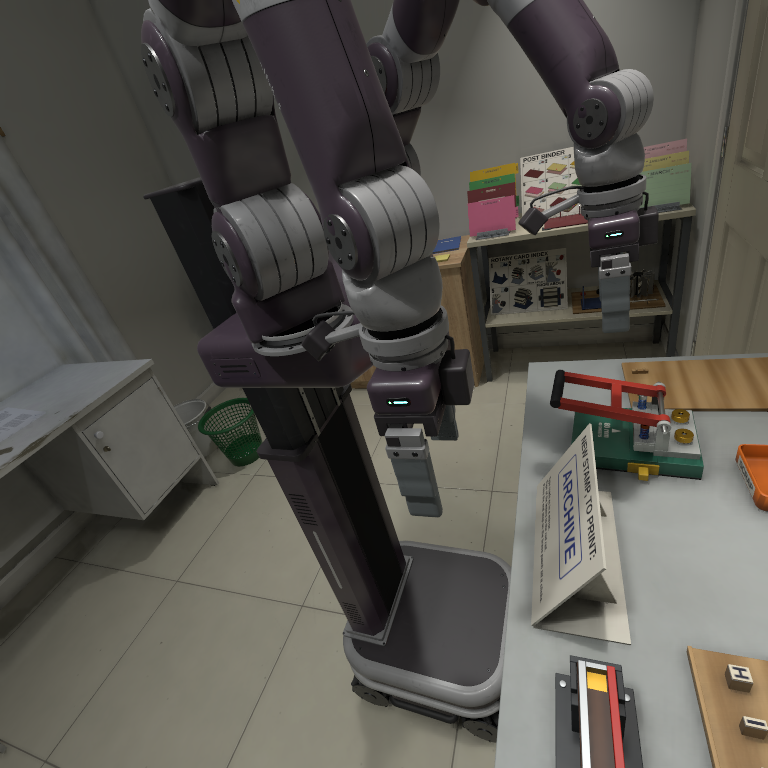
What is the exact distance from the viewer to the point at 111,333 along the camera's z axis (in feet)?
7.643

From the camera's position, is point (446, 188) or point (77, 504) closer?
point (77, 504)

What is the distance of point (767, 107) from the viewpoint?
1.173 meters

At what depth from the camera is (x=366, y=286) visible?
303mm

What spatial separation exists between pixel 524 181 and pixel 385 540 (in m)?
1.788

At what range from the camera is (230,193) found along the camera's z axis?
431 mm

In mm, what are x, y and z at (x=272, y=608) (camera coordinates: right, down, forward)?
(-405, 815, 1583)

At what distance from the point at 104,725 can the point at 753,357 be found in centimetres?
205.2

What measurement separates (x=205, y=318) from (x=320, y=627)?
89.04 inches

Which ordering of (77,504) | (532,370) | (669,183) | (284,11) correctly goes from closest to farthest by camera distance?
(284,11), (532,370), (669,183), (77,504)

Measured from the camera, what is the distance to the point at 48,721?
1.429 metres

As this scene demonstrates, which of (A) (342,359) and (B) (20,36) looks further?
(B) (20,36)

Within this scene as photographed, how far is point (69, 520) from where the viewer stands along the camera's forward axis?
2158 millimetres

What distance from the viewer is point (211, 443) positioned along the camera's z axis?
98.57 inches

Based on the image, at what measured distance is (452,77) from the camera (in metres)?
2.035

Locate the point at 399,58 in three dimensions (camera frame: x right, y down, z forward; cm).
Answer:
(2.1, -43.5, 58.3)

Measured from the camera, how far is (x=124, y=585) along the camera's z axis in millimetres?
1840

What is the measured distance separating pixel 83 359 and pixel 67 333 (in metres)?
0.143

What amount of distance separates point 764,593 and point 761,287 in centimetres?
108.2

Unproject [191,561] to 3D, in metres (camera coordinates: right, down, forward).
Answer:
(-0.824, 0.760, 1.866)

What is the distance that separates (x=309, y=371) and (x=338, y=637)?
48.74 inches

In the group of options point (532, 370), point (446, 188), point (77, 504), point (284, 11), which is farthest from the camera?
point (446, 188)

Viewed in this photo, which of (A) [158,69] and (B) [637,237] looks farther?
(B) [637,237]
